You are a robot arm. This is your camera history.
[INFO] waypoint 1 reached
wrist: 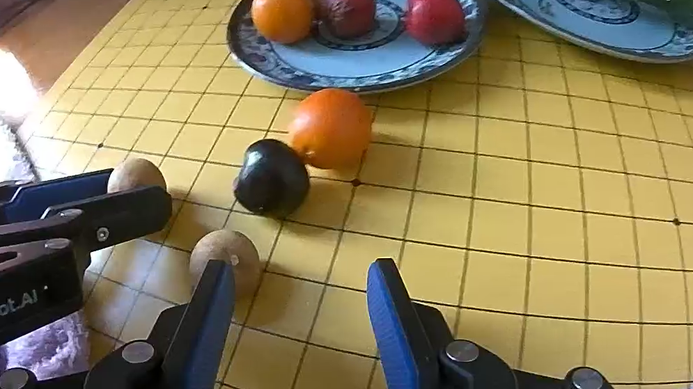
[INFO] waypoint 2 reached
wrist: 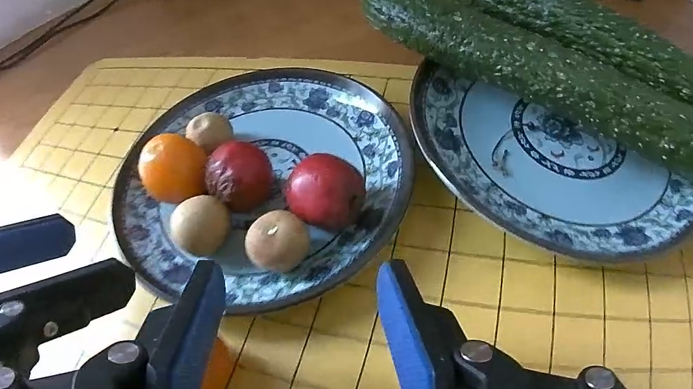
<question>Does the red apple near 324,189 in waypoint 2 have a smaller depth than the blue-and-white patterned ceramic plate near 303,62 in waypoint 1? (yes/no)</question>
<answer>yes</answer>
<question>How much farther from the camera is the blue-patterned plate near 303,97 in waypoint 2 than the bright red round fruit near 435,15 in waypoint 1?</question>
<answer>48 mm</answer>
